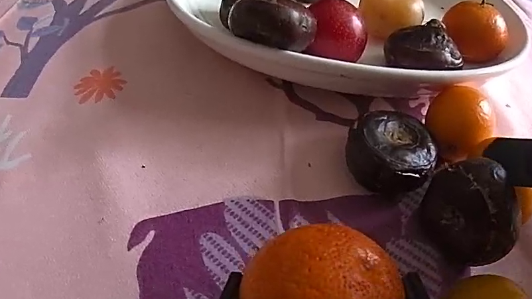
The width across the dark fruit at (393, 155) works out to 0.040 m.
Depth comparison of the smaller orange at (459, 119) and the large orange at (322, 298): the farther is the smaller orange.
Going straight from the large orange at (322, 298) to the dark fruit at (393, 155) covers 0.087 m.
